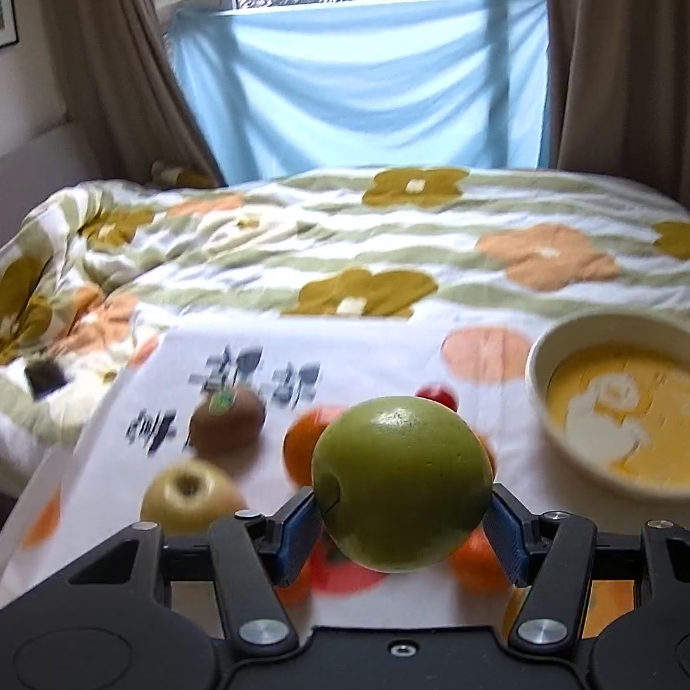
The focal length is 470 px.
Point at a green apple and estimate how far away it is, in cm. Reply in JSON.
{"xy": [402, 476], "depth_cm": 11.8}
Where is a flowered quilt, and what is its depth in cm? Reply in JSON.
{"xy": [103, 265], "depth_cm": 96.6}
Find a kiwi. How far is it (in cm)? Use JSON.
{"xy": [226, 423], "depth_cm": 33.5}
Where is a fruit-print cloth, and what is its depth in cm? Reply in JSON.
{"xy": [346, 351], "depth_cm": 43.1}
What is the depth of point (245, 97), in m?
1.41
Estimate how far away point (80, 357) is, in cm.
79.0
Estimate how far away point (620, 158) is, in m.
1.30
